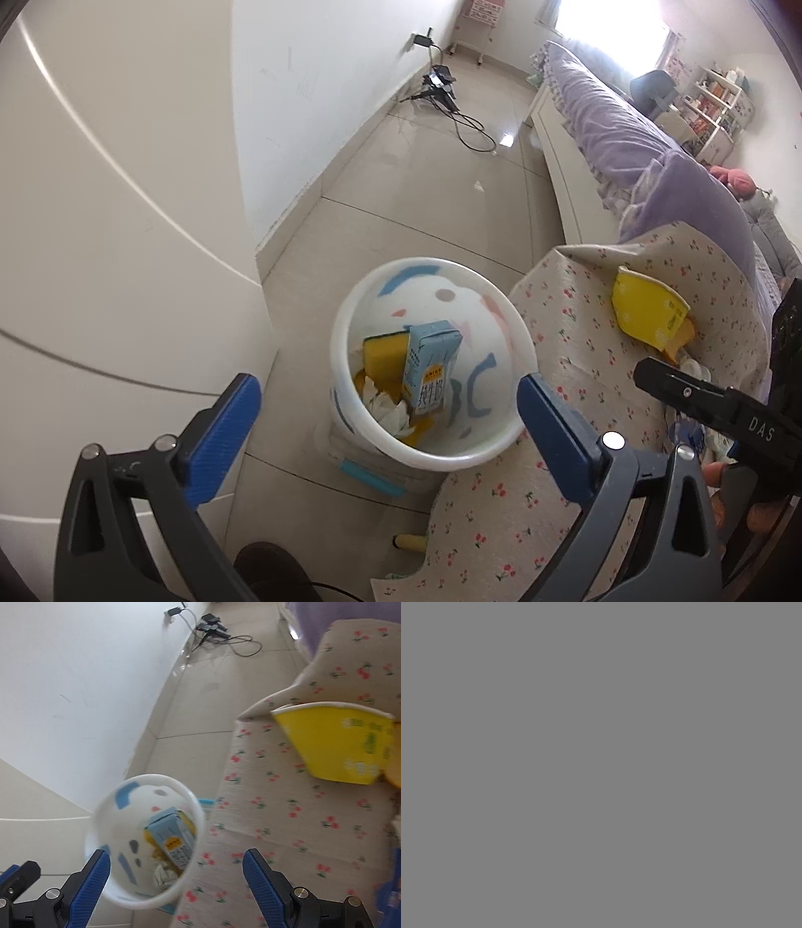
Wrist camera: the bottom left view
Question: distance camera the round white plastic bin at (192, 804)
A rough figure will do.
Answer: The estimated depth of the round white plastic bin at (192, 804) from the camera is 25 centimeters.

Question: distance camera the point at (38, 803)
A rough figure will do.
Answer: The estimated depth of the point at (38, 803) from the camera is 28 centimeters.

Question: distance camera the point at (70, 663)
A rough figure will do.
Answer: The estimated depth of the point at (70, 663) from the camera is 44 centimeters.

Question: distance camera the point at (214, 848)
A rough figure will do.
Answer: The estimated depth of the point at (214, 848) from the camera is 19 centimeters.

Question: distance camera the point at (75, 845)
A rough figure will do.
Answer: The estimated depth of the point at (75, 845) from the camera is 34 centimeters.

